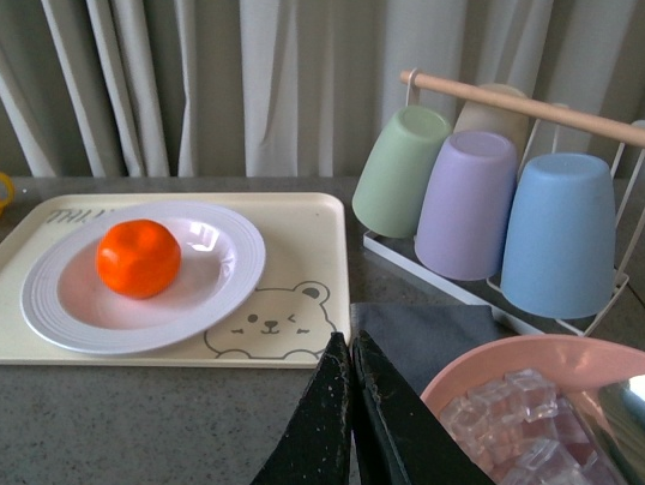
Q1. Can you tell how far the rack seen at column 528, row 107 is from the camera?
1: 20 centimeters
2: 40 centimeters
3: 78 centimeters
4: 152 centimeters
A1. 2: 40 centimeters

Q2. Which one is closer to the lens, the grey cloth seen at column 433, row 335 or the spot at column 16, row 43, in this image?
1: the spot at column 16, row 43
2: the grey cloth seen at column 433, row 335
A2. 2: the grey cloth seen at column 433, row 335

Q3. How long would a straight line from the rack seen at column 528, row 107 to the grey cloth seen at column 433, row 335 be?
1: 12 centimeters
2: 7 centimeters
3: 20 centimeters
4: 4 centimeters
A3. 3: 20 centimeters

